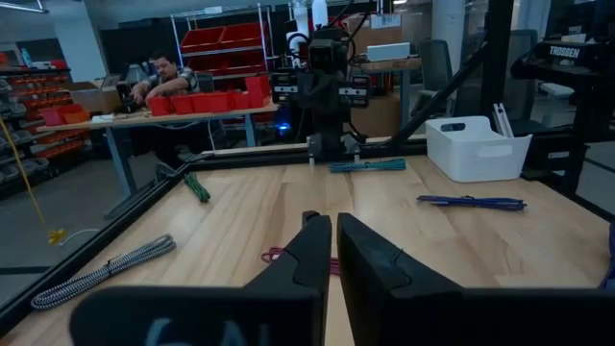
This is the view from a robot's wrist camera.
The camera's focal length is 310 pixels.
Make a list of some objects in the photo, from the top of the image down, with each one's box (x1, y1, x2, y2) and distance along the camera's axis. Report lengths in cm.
1. red plastic bin: [220, 23, 268, 49]; 368.2 cm
2. red plastic bin: [181, 27, 225, 53]; 374.8 cm
3. office chair: [411, 40, 453, 115]; 280.6 cm
4. white box: [367, 42, 410, 62]; 223.3 cm
5. red plastic bin: [187, 56, 228, 76]; 375.5 cm
6. cardboard box: [66, 76, 121, 114]; 259.2 cm
7. red plastic bin: [231, 91, 251, 110]; 224.0 cm
8. red plastic bin: [192, 92, 233, 112]; 224.7 cm
9. cardboard box: [351, 94, 401, 137]; 257.6 cm
10. red plastic bin: [171, 95, 194, 115]; 231.2 cm
11. red plastic bin: [147, 96, 173, 116]; 236.5 cm
12. red plastic bin: [39, 105, 84, 126]; 232.4 cm
13. white plastic bin: [426, 116, 532, 183]; 52.9 cm
14. teal cable bundle: [330, 159, 406, 173]; 66.9 cm
15. green cable bundle: [184, 172, 210, 203]; 70.7 cm
16. dark blue cable bundle: [417, 195, 527, 210]; 47.1 cm

